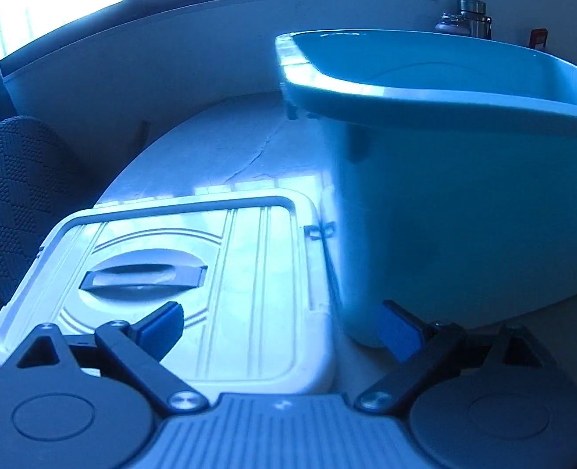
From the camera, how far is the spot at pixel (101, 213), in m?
0.336 m or so.
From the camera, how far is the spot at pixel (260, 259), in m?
0.269 m or so.
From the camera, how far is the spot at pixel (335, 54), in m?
0.249 m or so.
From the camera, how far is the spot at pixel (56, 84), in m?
0.620 m or so.
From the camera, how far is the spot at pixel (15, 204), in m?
0.508 m or so.
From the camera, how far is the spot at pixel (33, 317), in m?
0.229 m or so.
